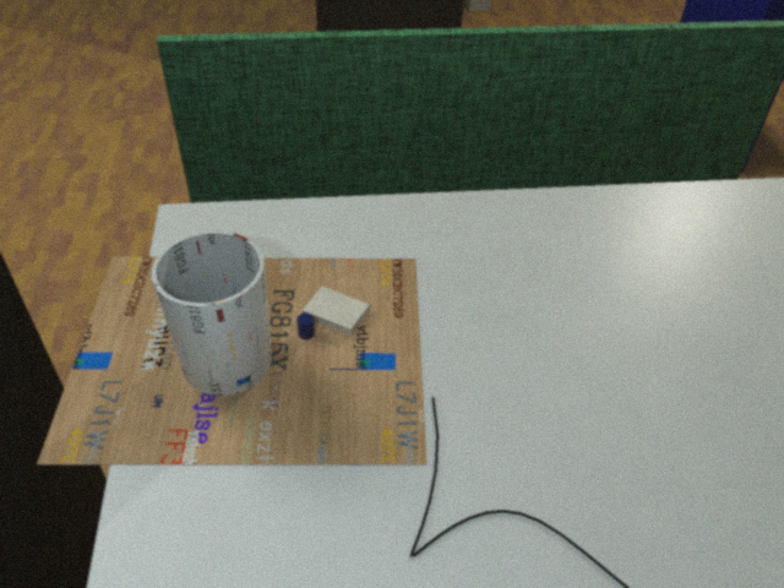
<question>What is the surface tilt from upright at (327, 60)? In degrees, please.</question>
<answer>0 deg</answer>
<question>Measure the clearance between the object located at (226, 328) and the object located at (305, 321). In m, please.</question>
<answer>0.037 m</answer>
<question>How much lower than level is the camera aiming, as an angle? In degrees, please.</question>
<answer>45 deg</answer>
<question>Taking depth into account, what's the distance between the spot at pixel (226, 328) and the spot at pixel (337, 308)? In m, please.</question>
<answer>0.197 m</answer>
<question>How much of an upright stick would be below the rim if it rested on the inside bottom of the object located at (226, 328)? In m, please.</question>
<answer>0.153 m</answer>
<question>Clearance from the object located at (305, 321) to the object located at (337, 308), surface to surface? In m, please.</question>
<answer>0.011 m</answer>
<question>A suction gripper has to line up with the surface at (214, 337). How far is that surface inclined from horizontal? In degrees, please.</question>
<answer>88 deg</answer>
